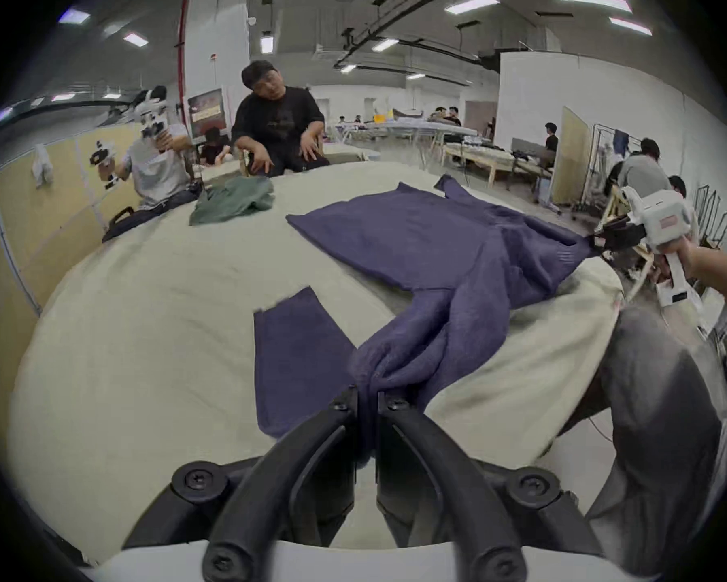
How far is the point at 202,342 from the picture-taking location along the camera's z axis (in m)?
0.247

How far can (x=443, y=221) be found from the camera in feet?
1.449

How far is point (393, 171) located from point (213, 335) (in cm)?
92.9

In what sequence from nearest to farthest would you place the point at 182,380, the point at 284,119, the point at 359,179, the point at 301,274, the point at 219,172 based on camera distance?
1. the point at 182,380
2. the point at 301,274
3. the point at 359,179
4. the point at 284,119
5. the point at 219,172

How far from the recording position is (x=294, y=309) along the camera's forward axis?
28.7cm

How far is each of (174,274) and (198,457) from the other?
374mm

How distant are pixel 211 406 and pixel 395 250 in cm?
32.8

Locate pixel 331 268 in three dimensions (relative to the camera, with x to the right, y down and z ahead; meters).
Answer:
(-0.050, -0.036, 0.357)

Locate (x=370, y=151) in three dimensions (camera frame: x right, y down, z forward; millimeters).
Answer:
(78, -1751, 2560)

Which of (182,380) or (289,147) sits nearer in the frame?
(182,380)

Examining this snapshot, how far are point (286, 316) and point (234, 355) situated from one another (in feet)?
0.269

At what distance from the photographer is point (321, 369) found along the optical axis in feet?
0.721

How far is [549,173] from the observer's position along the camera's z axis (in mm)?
2071

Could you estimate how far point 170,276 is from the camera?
36.4 centimetres

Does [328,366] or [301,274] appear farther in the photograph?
[301,274]

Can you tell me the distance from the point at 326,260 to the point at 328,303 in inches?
4.00

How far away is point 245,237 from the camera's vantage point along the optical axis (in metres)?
0.458

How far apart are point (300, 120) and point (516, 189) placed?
3.177 metres

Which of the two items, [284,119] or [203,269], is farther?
[284,119]

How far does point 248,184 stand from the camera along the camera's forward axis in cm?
64.0

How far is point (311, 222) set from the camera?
470mm

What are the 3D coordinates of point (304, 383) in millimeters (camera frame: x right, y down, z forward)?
(-57, 90, 208)

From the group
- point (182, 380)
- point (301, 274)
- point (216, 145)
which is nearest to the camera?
point (182, 380)
